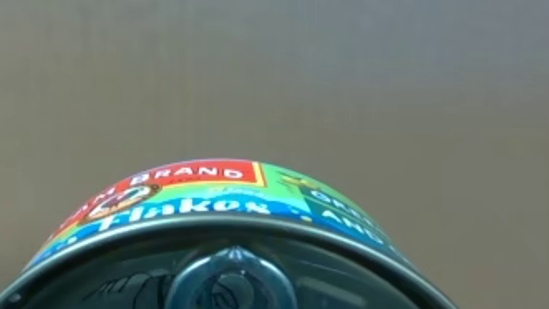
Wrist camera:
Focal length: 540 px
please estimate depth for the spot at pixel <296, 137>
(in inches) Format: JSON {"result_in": 9.0}
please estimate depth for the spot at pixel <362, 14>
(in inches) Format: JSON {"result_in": 8.0}
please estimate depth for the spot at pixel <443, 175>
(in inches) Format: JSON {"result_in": 8.8}
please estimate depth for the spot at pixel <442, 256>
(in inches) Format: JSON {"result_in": 9.4}
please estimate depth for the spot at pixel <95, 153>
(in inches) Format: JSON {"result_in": 9.9}
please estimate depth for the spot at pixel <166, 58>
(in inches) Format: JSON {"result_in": 8.8}
